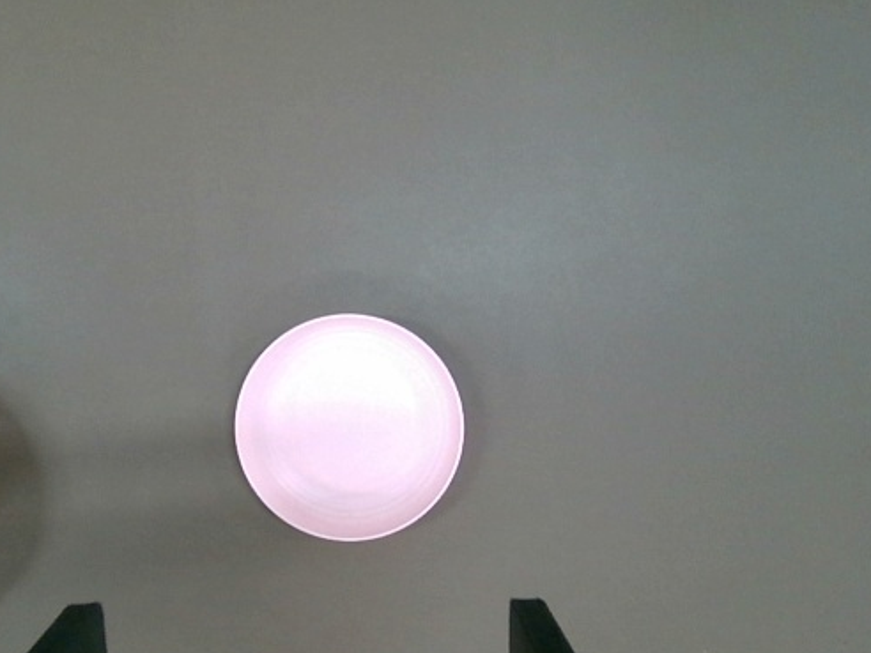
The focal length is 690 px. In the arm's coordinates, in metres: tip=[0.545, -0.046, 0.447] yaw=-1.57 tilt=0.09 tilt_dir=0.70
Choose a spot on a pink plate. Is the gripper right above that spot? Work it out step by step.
Pink plate: at (349, 427)
Spot straight below the gripper: (366, 407)
Error right in the picture: about -0.015 m
Error up in the picture: about -0.017 m
Picture right, in the arm's axes = (cos(yaw), sin(yaw)) = (cos(-1.57), sin(-1.57)) = (0.001, -1.000)
Picture up, in the arm's axes = (-sin(yaw), cos(yaw)) = (1.000, 0.001)
Move = error right * picture right + error up * picture up = -0.015 * (0.001, -1.000) + (-0.017) * (1.000, 0.001) = (-0.017, 0.015) m
New position = tip + move = (0.545, -0.046) + (-0.017, 0.015) = (0.528, -0.031) m
Distance to move = sqrt((-0.017)^2 + 0.015^2) = 0.023 m
Lined up (within 0.02 m)? 0.023 >= 0.02, so no
